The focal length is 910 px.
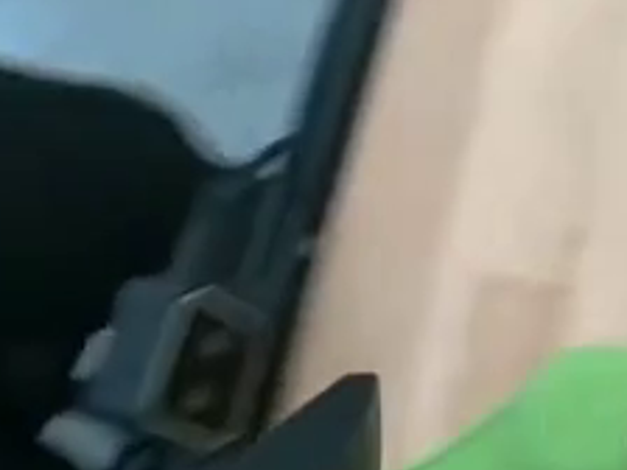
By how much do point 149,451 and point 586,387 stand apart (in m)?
0.149

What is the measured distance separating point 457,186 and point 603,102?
5.8 centimetres

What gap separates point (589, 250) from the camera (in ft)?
0.947

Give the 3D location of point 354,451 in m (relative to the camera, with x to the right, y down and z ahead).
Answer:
(0.004, 0.020, 0.083)

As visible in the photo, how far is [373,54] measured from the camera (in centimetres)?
35.9

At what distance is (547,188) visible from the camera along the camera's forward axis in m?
0.303

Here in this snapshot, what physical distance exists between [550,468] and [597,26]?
0.158 m

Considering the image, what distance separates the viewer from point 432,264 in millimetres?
314

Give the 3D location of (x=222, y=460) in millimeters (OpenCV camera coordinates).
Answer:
(-30, 77, 316)

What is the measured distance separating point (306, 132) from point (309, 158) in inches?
0.44

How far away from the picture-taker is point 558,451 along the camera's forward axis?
0.833ft

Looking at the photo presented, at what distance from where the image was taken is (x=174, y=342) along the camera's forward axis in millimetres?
289

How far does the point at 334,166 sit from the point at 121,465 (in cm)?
13.1

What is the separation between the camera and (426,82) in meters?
0.342

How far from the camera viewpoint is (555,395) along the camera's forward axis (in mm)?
257

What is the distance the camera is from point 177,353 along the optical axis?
28.9 centimetres

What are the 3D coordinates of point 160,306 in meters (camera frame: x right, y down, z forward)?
(-0.046, 0.022, 0.293)
